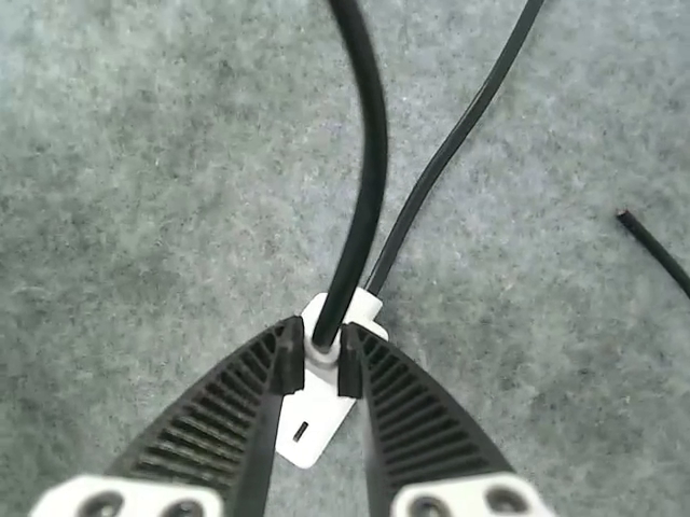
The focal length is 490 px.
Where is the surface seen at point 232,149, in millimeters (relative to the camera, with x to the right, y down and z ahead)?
(-42, -40, 190)

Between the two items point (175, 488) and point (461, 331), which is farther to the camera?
point (461, 331)

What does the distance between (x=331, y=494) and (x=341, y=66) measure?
15.8 cm

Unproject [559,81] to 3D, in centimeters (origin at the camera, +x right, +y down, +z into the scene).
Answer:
(7.8, -6.1, 17.4)

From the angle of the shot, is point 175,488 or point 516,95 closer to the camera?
point 175,488

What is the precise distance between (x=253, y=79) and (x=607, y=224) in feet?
0.47

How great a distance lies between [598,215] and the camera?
6.79 inches

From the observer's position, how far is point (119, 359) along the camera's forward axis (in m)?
0.18

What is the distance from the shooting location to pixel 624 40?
0.574 ft

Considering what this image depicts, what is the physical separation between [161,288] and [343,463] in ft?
0.30

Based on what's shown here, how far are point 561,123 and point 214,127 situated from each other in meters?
0.13

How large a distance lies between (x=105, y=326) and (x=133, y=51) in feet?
0.36

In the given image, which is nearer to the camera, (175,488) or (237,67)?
(175,488)

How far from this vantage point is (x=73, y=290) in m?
0.18

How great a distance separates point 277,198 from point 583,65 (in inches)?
4.73

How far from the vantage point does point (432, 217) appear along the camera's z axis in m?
0.17

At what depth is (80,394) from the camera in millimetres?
174

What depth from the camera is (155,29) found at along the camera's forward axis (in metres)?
0.20

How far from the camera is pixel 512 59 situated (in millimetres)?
174

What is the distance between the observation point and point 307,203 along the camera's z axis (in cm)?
18.6

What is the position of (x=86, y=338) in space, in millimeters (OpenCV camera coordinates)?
(-91, 31, 177)
